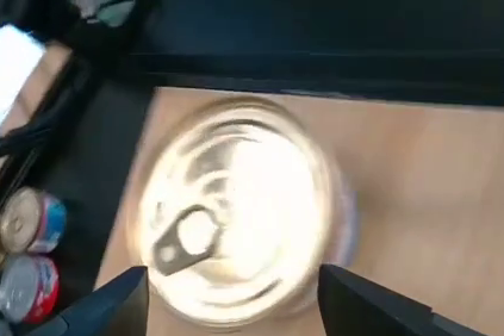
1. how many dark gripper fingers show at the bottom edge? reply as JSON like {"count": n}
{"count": 2}
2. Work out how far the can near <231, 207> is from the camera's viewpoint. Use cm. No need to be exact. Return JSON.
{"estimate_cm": 14}
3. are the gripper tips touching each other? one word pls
No
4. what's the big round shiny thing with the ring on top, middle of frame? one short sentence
It's a metal can with a pull-tab lid.
